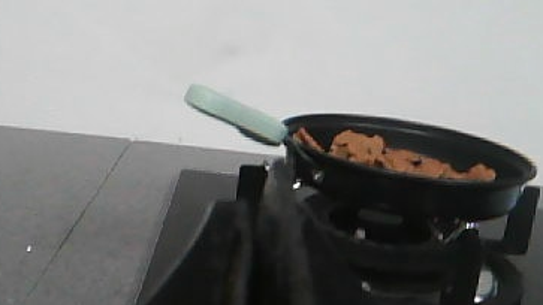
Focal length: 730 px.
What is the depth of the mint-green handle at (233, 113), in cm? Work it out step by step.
Real size ≈ 6.3 cm
Opposite edges: (187, 90), (284, 138)
Size in the image = √((284 − 187)² + (138 − 90)²) = 108 px
Depth = focal length × real size / size in the image = 730 × 6.3 / 108 = 42.6 cm
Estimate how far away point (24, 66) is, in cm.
74.0
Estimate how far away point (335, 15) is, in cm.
73.5
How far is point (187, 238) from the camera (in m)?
0.512
